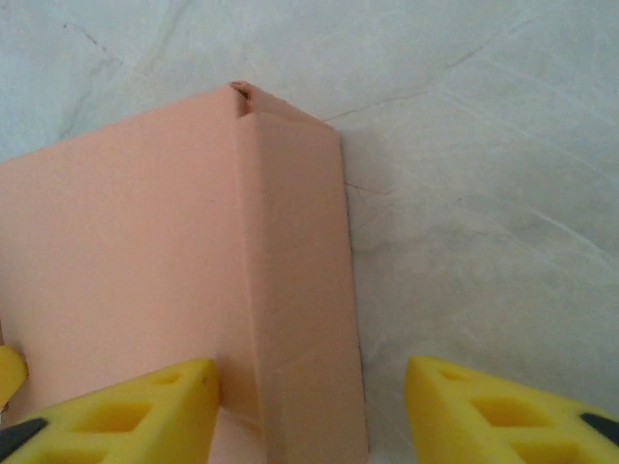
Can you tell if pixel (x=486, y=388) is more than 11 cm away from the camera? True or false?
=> false
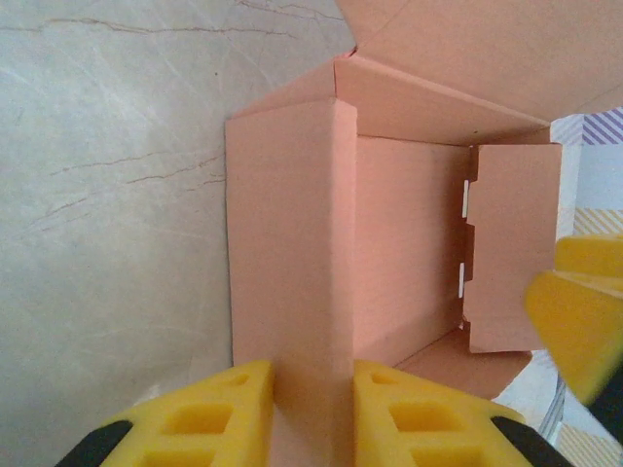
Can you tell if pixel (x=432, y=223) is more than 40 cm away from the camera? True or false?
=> false
